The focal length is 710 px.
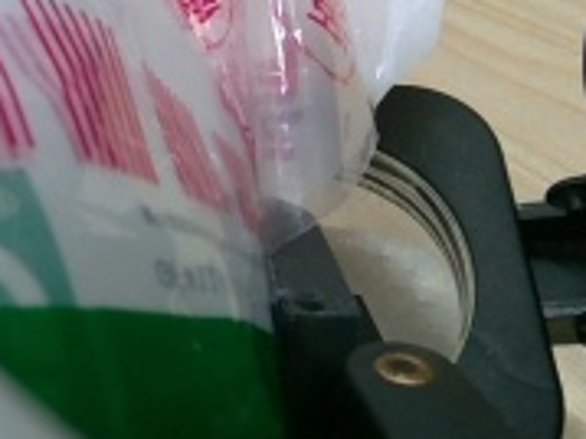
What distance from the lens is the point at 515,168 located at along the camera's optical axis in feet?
0.719

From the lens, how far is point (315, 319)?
80mm

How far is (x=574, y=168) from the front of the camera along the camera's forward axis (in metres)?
0.218

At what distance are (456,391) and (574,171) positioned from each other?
162mm

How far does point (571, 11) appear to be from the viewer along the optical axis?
0.250m

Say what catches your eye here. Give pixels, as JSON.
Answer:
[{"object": "bag", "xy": [27, 145]}]

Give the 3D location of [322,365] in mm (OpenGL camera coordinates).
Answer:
(3, -16, -80)

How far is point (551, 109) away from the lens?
9.01 inches

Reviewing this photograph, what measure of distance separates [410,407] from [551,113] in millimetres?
180

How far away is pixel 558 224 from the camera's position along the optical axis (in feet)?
0.362

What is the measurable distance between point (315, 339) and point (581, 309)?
0.044 metres

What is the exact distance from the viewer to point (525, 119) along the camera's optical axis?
228 mm

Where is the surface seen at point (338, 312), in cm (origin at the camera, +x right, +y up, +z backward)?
(0.5, -1.0, -8.1)

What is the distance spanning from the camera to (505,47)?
0.245 meters
